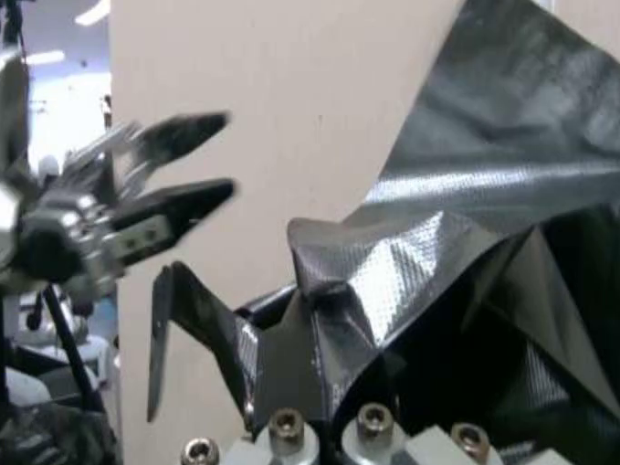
### What's the z-distance of the spot at pixel (x=350, y=196) from the camera?
The depth is 41.1 centimeters.

### Is the spot at pixel (x=247, y=191) further away from the camera than the spot at pixel (x=363, y=171)? Return a boolean.
true

### What's the depth of the spot at pixel (x=347, y=68) in this frame?
I'd say 40.9 centimeters.

### Where along the depth axis is the spot at pixel (x=605, y=11), counting from the camera?
Maybe 29.6 centimeters.

### From this vantage point, how far off is the spot at pixel (x=187, y=28)?
The spot at pixel (x=187, y=28) sits about 54.9 centimeters away.

### How far back from the lens is the spot at pixel (x=218, y=18)?
Looks like 51.2 centimeters.

### Find the distance between the spot at pixel (x=605, y=11) and the spot at pixel (x=350, y=196).
20.3 centimeters or so.

